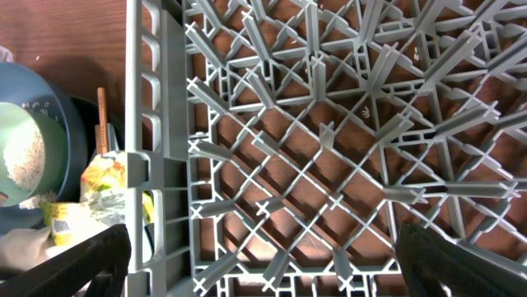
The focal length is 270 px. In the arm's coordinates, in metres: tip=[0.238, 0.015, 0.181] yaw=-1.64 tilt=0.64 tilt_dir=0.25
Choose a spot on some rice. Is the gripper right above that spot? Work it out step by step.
Rice: at (25, 148)
Where the gripper would land: (302, 211)
Error right in the picture ≈ -0.328 m
Error up in the picture ≈ 0.069 m
Picture right, in the arm's axes = (cos(yaw), sin(yaw)) = (cos(-1.64), sin(-1.64)) = (-0.069, -0.998)
Picture up, in the arm's axes = (-sin(yaw), cos(yaw)) = (0.998, -0.069)
Move = error right × picture right + error up × picture up = -0.328 × (-0.069, -0.998) + 0.069 × (0.998, -0.069) = (0.091, 0.323) m
Target = tip + move = (0.238, 0.015) + (0.091, 0.323) = (0.329, 0.338) m
Length of the move = √(0.091² + 0.323²) = 0.336 m
Lined up (within 0.02 m)? 0.336 ≥ 0.02, so no
